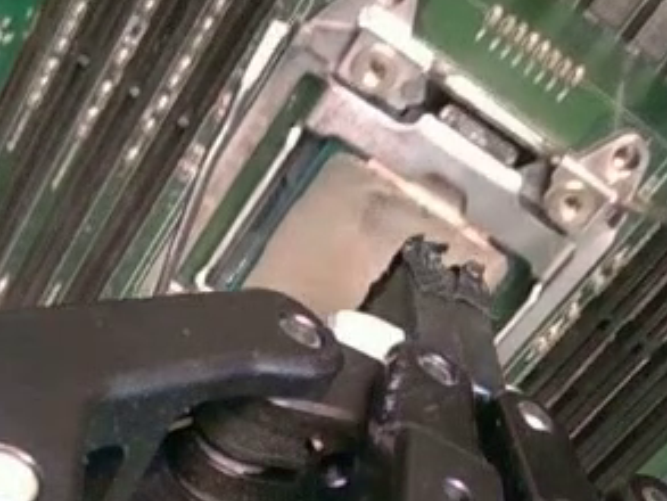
depth to the spot at pixel x=194, y=176 (cm): 18.0
the spot at pixel x=615, y=461 distance to camera (cm): 20.7
the spot at pixel x=483, y=388 z distance from camera (cm): 12.9
